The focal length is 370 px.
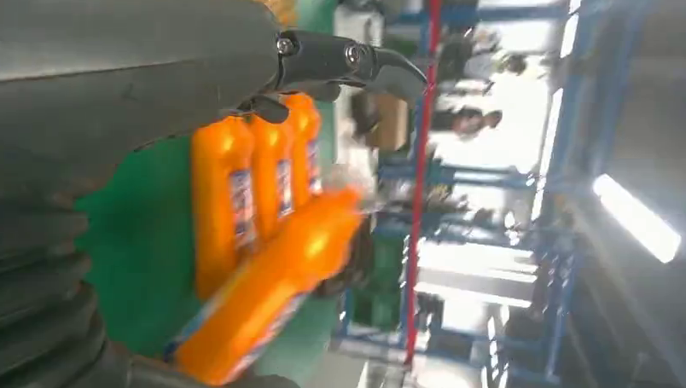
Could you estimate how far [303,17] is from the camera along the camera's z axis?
693mm

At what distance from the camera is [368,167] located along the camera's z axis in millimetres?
1276

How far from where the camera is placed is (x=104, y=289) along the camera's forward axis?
351 millimetres

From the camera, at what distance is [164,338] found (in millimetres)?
433
